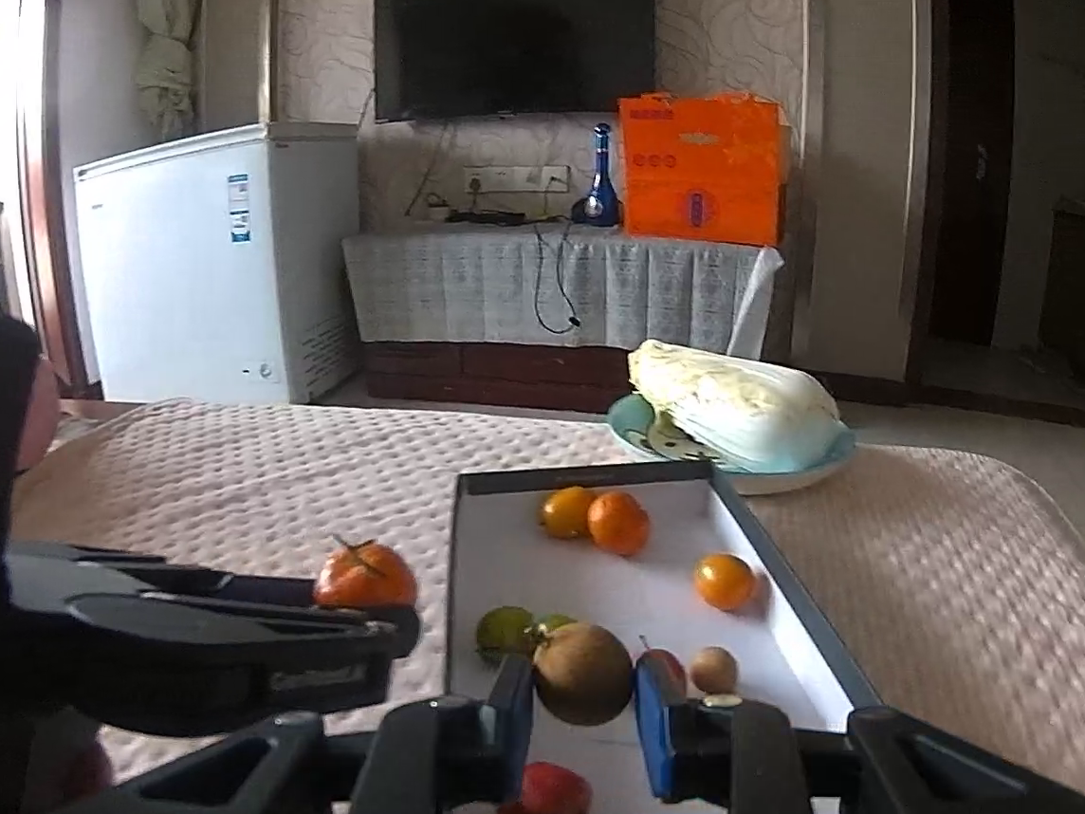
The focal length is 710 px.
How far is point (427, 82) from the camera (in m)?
1.93
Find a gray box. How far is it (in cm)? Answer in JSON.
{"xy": [799, 603], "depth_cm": 33.5}
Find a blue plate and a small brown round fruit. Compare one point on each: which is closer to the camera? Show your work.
Blue plate: at (816, 474), depth ≈ 49.8 cm
Small brown round fruit: at (583, 674), depth ≈ 12.9 cm
Depths: 12.9 < 49.8
Answer: small brown round fruit
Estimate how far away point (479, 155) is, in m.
2.09
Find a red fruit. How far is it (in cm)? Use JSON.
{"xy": [547, 804], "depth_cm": 23.2}
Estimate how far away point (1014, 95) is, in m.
2.46
